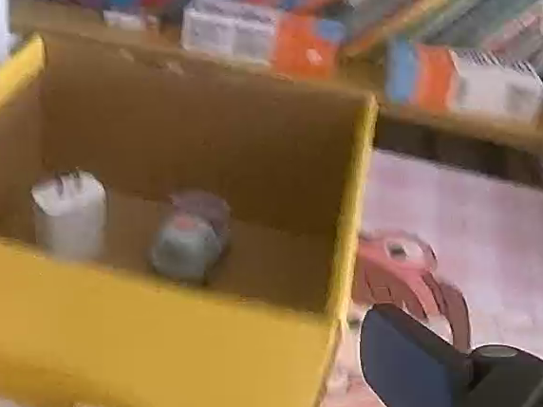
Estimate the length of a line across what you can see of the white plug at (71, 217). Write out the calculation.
Real size ≈ 4.6 cm
Opposite edges: (36, 222), (106, 213)
Apparent size = √((106 - 36)² + (222 - 213)²) = 71 px
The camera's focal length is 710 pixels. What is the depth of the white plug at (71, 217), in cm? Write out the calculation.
Distance from the camera = focal length · real size / apparent size = 710 · 4.6 / 71 = 46.0 cm
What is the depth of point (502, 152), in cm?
63.4
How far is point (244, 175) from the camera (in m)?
0.49
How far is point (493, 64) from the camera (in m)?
0.60
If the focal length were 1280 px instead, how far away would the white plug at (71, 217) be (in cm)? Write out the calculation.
Distance from the camera = focal length · real size / apparent size = 1280 · 4.6 / 71 = 82.9 cm
